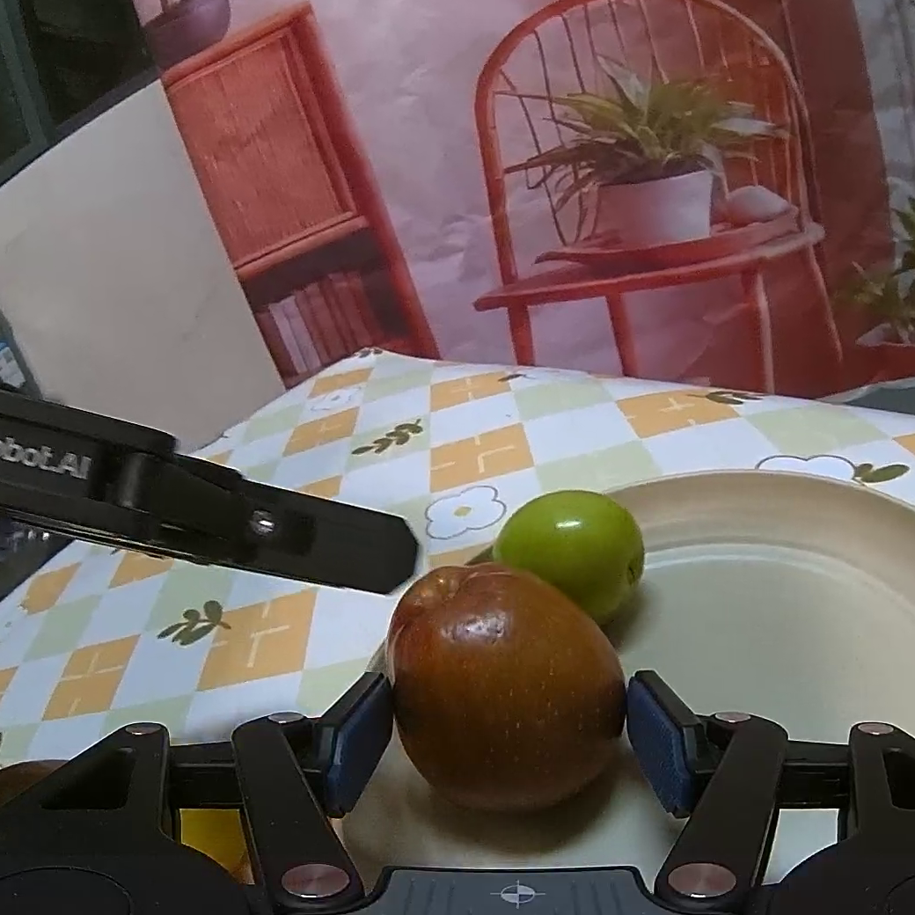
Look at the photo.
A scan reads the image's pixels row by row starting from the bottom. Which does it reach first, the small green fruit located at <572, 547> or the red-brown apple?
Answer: the red-brown apple
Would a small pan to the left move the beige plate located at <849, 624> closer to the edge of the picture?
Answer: yes
